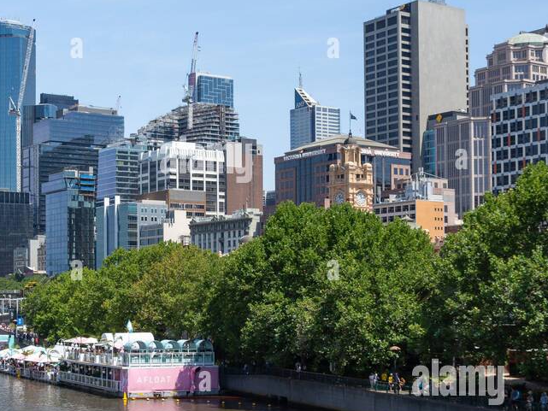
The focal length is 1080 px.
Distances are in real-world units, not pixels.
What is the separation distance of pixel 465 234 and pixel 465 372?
29.8ft

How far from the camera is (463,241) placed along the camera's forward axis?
6343 centimetres

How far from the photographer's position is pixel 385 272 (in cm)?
7743

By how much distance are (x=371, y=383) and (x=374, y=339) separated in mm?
2935

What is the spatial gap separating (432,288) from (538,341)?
13.4 m

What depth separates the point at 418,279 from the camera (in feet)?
248

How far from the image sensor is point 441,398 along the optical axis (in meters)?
64.2

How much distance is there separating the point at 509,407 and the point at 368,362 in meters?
16.7

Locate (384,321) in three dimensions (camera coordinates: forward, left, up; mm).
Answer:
(72209, -7299, -7727)

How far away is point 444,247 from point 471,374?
8.04 meters

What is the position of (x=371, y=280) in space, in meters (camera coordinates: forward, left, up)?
(76.87, -6.87, -5.33)

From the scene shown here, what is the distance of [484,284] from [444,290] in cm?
517

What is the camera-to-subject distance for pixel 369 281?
7629cm

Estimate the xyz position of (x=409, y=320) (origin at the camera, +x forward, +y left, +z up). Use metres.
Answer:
(72.00, -8.91, -7.64)

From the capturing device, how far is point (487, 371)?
7577 cm

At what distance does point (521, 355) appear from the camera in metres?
59.1

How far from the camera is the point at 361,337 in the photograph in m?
72.8

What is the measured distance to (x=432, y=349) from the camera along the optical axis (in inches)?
2610
